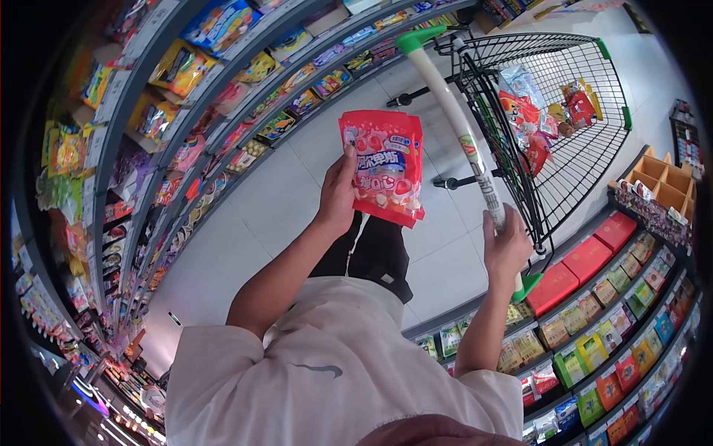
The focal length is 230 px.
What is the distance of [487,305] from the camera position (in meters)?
0.345

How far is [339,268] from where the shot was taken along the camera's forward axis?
56.6cm

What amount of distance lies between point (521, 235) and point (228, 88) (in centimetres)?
75.3

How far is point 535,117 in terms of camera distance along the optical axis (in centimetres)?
53.8

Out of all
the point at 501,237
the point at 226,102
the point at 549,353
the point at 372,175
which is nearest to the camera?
the point at 372,175

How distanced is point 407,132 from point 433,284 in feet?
4.419

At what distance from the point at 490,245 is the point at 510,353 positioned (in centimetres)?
114.9

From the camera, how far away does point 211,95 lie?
367mm

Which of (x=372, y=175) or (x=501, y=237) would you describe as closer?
(x=372, y=175)

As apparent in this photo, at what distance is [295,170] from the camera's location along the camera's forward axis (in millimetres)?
1214

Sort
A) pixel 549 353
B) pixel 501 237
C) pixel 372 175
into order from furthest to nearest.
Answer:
pixel 549 353 → pixel 501 237 → pixel 372 175

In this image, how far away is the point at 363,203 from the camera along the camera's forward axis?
12.70 inches

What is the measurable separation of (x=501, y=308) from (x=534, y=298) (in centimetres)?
115.3

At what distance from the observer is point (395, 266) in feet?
1.917

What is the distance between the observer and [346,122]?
283 millimetres

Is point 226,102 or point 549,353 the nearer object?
point 226,102

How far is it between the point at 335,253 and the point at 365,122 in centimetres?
38.7

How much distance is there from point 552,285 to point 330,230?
1429mm

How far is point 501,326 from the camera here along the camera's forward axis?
33.5 cm

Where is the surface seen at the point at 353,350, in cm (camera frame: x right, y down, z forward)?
(-0.9, 15.8, 27.3)

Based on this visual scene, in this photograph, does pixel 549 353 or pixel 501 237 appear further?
pixel 549 353

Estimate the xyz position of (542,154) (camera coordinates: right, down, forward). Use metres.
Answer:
(0.625, -0.261, 0.564)

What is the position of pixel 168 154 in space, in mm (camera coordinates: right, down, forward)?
(-494, -195, 408)
